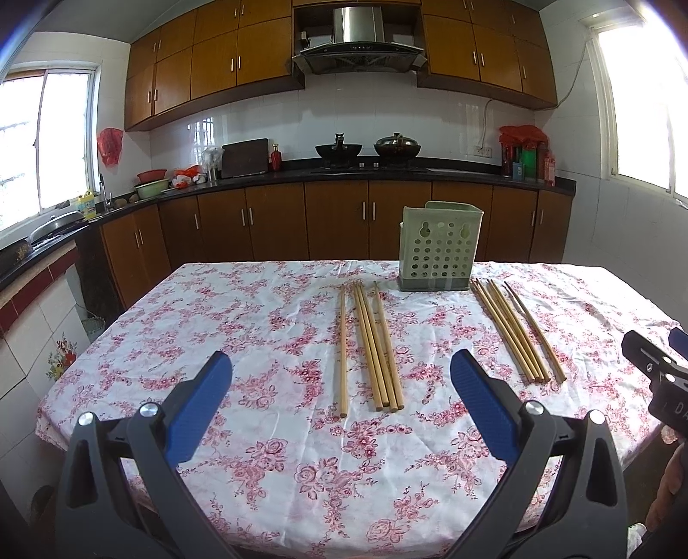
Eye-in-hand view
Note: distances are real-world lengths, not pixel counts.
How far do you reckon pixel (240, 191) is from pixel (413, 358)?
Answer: ~155.2 cm.
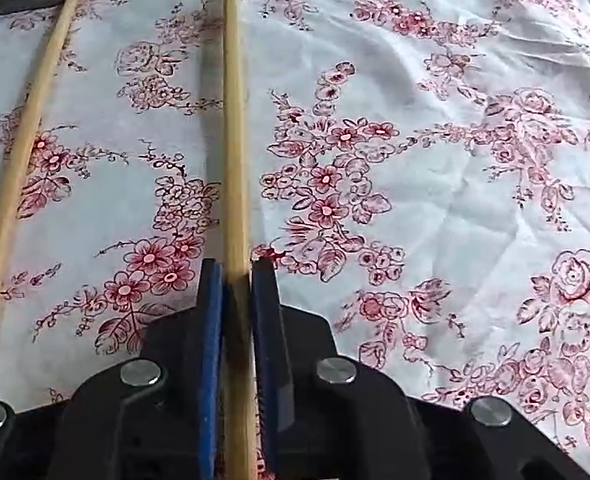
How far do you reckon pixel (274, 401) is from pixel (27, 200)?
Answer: ~10.9 cm.
